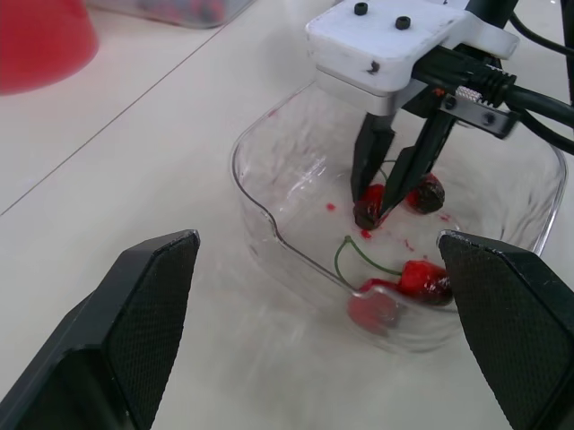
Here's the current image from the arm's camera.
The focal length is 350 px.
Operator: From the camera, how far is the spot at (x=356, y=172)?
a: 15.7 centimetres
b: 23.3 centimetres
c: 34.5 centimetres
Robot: b
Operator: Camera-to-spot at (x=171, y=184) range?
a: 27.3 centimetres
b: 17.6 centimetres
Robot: a
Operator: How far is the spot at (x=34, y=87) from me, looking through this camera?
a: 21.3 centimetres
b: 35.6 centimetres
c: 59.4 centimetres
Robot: b
